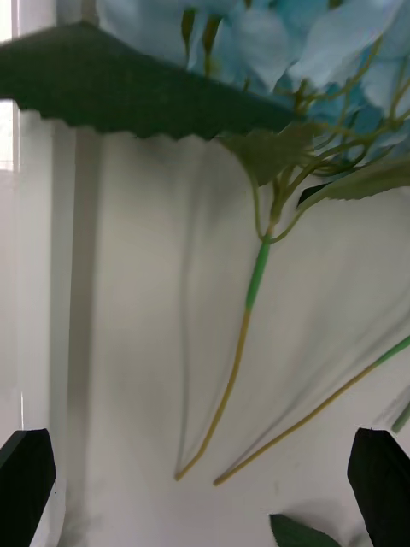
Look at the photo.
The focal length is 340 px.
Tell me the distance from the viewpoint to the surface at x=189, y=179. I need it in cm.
16.7
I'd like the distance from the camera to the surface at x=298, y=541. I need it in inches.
10.4
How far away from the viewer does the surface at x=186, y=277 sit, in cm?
18.2
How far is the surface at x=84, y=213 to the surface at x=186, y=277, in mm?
61
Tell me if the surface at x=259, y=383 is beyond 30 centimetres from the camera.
No.
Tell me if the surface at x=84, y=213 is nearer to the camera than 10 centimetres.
No.
